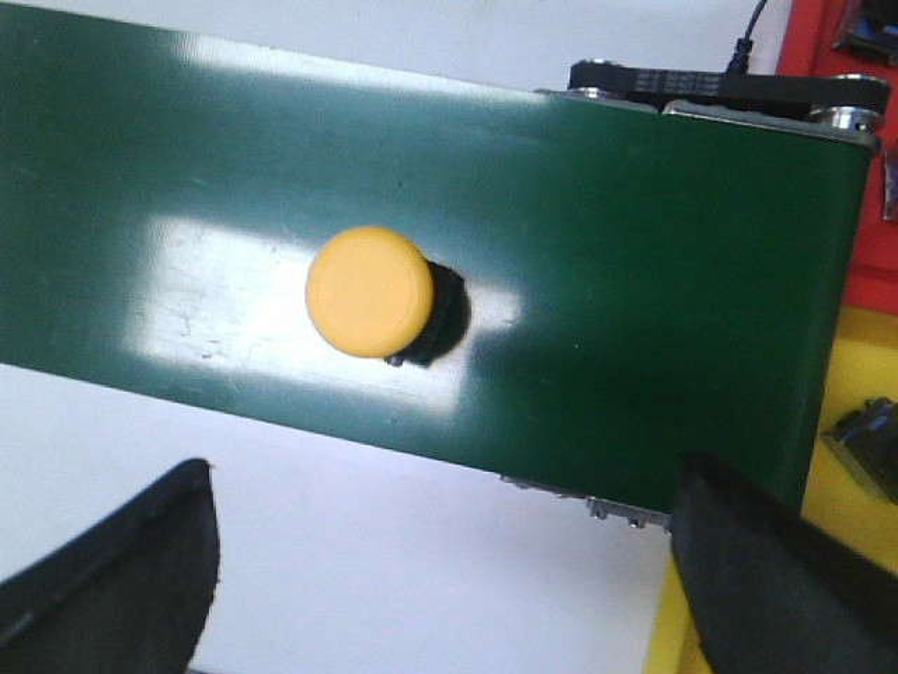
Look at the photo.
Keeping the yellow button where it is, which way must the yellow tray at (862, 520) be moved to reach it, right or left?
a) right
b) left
b
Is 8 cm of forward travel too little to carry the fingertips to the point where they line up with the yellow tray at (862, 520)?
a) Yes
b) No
a
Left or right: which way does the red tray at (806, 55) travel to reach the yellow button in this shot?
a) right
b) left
b
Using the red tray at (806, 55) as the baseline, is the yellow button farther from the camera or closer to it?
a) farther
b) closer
b
